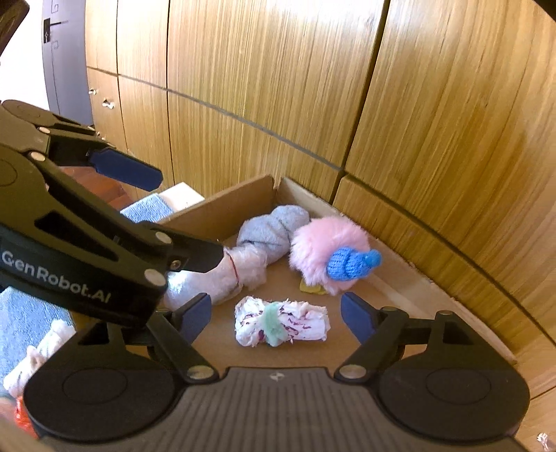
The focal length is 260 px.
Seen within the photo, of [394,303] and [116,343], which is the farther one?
[394,303]

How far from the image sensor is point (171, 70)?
26.8cm

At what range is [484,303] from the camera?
167 millimetres

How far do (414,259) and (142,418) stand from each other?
0.219 meters

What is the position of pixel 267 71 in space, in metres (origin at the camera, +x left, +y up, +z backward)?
(0.011, 0.143, -0.197)

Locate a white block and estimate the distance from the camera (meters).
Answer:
[182, 196], 0.257 meters

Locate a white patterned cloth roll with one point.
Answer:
[281, 323]

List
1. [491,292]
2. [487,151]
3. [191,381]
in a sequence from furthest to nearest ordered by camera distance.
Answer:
[491,292] → [487,151] → [191,381]

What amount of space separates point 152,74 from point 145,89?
0.125ft

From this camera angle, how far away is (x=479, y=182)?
13.6 cm

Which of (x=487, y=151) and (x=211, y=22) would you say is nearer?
(x=487, y=151)

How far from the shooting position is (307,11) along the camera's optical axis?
0.144m

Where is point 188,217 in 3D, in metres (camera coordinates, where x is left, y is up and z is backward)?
(0.075, 0.012, -0.202)

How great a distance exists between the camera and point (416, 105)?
142 millimetres

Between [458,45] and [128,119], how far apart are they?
21.00 inches

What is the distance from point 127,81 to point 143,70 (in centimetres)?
7.9

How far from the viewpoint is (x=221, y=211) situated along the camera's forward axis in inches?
8.89

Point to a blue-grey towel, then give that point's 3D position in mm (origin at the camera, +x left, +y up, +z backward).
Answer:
(147, 208), at (136, 25, -240)

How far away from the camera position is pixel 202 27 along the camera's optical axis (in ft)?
0.673

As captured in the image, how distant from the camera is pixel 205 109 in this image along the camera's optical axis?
0.268 meters
